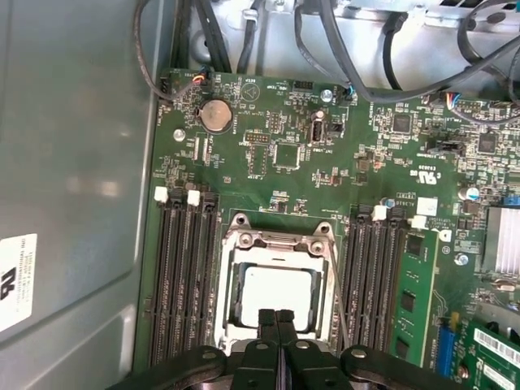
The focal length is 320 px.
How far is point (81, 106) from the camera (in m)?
0.133
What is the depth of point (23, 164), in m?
0.104
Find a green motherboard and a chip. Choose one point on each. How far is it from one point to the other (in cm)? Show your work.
Green motherboard: at (405, 179), depth ≈ 21.3 cm
Chip: at (488, 140), depth ≈ 21.1 cm
Gap in the image plane ≈ 6.1 cm
Depth gap = 21.3 - 21.1 = 0.2 cm
Total distance = sqrt(gap in the image plane^2 + depth gap^2) = sqrt(6.1^2 + 0.2^2) = 6.1 cm
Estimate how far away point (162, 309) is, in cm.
21.4
